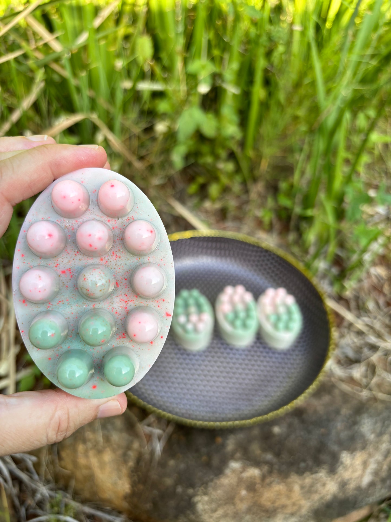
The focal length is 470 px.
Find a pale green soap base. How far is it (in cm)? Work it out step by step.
Pixel: (82, 302)
Endpoints: (92, 168), (95, 398)
Size in pixels = sqrt((95 - 92)^2 + (398 - 168)^2) = 230 px
Physical size ≈ 9.8 cm
Distance from the camera = focal length * physical size / size in pixels = 470 * 9.8 / 230 = 20.0 cm
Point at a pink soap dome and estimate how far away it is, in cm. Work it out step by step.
Pixel: (39, 284)
Endpoints: (19, 288), (59, 280)
Size in pixels = sqrt((59 - 19)^2 + (288 - 280)^2) = 41 px
Physical size ≈ 1.7 cm
Distance from the camera = focal length * physical size / size in pixels = 470 * 1.7 / 41 = 19.5 cm
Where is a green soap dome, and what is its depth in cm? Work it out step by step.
Pixel: (74, 369)
Endpoints: (63, 386), (85, 352)
Size in pixels = sqrt((85 - 63)^2 + (386 - 352)^2) = 40 px
Physical size ≈ 1.6 cm
Distance from the camera = focal length * physical size / size in pixels = 470 * 1.6 / 40 = 18.8 cm
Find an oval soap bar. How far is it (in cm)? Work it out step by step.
Pixel: (94, 283)
Endpoints: (89, 168), (96, 398)
Size in pixels = sqrt((96 - 89)^2 + (398 - 168)^2) = 230 px
Physical size ≈ 9.6 cm
Distance from the camera = focal length * physical size / size in pixels = 470 * 9.6 / 230 = 19.6 cm
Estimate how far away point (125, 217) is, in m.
0.199
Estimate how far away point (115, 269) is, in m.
0.201
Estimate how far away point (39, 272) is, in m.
0.191
